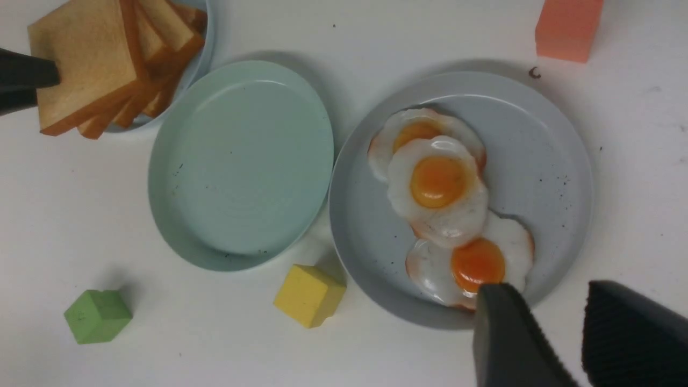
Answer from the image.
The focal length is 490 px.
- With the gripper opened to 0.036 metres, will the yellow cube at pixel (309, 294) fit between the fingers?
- no
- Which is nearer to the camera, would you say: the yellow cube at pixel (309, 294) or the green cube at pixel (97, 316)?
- The yellow cube is the nearer one.
